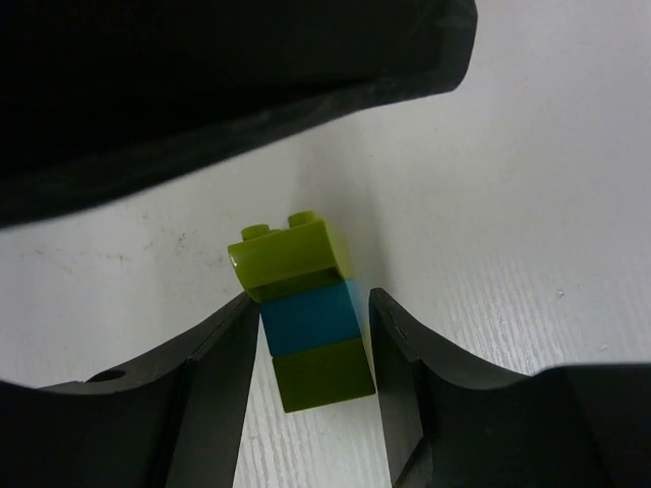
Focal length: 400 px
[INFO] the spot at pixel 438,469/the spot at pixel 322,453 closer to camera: the spot at pixel 438,469
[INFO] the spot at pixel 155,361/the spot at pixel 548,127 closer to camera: the spot at pixel 155,361
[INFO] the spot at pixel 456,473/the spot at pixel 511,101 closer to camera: the spot at pixel 456,473
